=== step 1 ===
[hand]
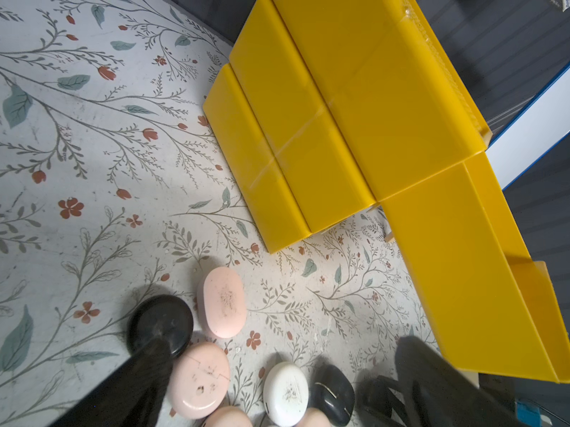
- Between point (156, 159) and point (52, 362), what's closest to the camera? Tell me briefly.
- Looking at point (156, 159) and point (52, 362), the camera sits closer to point (52, 362).
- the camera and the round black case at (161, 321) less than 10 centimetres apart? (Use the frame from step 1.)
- No
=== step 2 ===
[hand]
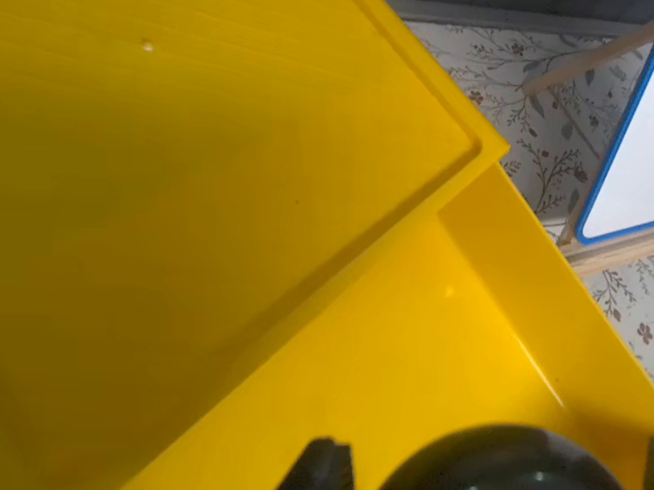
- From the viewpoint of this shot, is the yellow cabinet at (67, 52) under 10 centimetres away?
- No
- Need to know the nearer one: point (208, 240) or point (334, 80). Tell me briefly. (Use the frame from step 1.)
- Between point (334, 80) and point (208, 240), the nearer to the camera turns out to be point (334, 80).
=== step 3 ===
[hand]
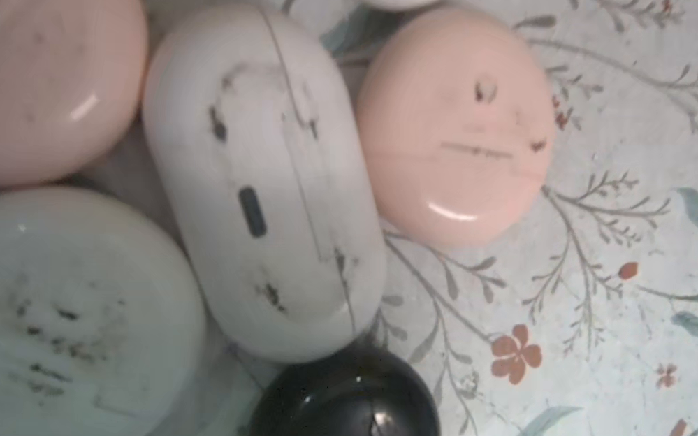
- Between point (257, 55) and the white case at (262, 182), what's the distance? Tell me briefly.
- The distance of point (257, 55) from the white case at (262, 182) is about 2.0 centimetres.
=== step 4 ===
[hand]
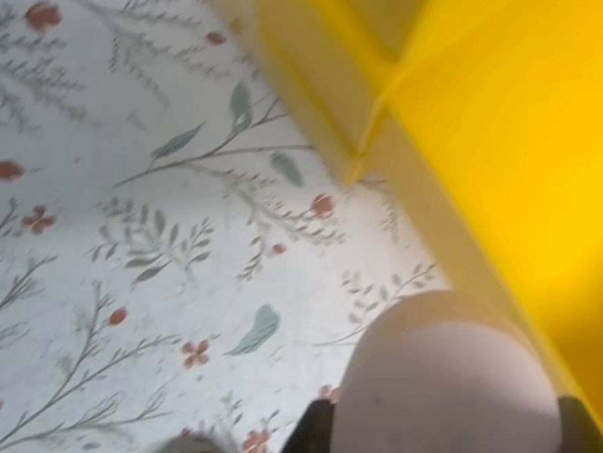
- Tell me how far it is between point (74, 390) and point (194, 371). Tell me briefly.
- From point (74, 390) to point (194, 371) it is 4.8 centimetres.
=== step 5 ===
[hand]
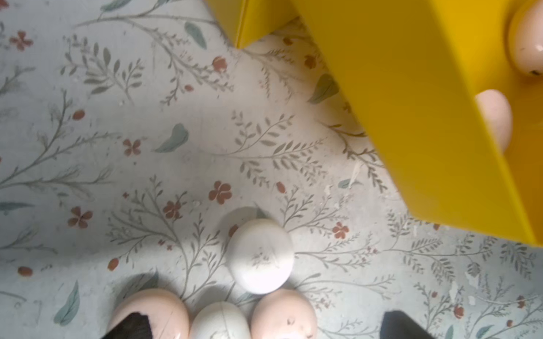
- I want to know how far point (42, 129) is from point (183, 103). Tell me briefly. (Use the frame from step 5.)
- Measured point to point, point (42, 129) and point (183, 103) are 9.1 centimetres apart.
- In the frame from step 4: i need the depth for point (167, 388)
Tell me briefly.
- Looking through the camera, point (167, 388) is about 25.2 centimetres away.
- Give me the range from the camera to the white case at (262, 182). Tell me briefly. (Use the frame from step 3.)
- In camera coordinates, the white case at (262, 182) has a depth of 8.8 centimetres.
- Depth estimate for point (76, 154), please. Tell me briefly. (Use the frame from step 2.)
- Looking through the camera, point (76, 154) is about 18.9 centimetres away.
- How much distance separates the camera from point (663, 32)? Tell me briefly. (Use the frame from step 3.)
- The camera sees point (663, 32) at a depth of 14.5 centimetres.
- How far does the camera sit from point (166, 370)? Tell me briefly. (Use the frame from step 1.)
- In camera coordinates, point (166, 370) has a depth of 9.3 centimetres.
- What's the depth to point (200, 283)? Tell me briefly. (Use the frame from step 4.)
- The z-distance from the camera to point (200, 283) is 25.6 centimetres.
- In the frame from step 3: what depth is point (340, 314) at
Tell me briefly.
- Point (340, 314) appears at a camera distance of 9.6 centimetres.
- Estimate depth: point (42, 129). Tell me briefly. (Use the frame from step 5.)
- From the lens, point (42, 129) is about 15.6 centimetres away.
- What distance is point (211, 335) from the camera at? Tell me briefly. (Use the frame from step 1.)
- In camera coordinates, point (211, 335) has a depth of 20.9 centimetres.
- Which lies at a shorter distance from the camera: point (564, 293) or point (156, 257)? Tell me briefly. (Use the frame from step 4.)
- Looking at point (564, 293) and point (156, 257), what sits nearer the lens is point (564, 293).
